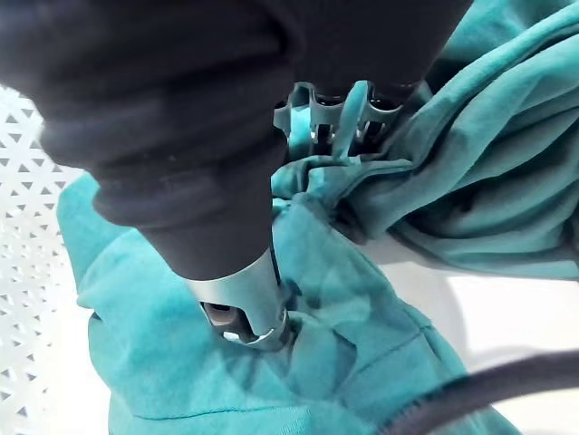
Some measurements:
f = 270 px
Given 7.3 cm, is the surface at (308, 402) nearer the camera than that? No.
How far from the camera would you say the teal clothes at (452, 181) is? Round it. It's 13 cm away.
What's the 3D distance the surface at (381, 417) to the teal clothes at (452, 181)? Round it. About 11 cm.
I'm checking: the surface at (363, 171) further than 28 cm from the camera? No.
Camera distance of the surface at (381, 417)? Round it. 11 cm.
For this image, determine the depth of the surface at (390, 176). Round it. 14 cm, roughly.
